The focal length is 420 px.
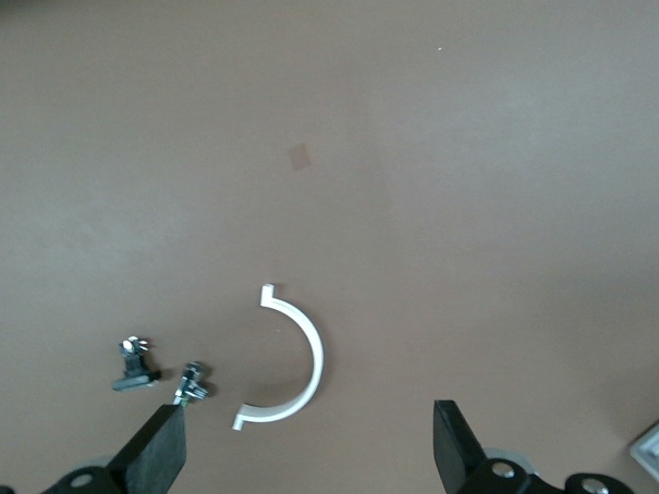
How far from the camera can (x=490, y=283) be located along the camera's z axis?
1.728 feet

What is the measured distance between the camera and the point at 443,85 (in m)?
0.51

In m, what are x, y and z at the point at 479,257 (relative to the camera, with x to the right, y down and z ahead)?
(0.189, 0.013, 0.525)

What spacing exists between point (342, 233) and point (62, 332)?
403mm

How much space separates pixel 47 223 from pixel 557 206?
65.8cm

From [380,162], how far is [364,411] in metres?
0.32

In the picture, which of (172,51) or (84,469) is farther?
(172,51)

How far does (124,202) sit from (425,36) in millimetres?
434

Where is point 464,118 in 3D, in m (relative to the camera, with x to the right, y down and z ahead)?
(0.166, -0.158, 0.515)

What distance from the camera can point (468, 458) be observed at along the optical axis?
11.2 cm

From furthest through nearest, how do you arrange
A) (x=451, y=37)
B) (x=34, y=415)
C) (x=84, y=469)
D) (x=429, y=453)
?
(x=34, y=415), (x=429, y=453), (x=451, y=37), (x=84, y=469)

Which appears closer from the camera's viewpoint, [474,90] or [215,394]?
[474,90]

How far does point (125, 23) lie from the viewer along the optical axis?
0.54 metres

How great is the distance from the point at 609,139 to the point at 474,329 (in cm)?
28.4

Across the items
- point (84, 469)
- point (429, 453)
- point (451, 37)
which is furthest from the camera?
point (429, 453)

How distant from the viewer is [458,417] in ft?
0.43

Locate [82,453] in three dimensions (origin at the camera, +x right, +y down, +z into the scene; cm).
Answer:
(-34.3, 28.7, 58.3)

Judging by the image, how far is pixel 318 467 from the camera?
1.838ft

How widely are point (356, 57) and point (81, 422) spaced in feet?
2.00

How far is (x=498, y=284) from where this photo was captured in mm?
526

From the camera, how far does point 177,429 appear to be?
14.7 cm

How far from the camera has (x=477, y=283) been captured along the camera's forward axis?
1.732 feet

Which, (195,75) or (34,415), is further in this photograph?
(34,415)
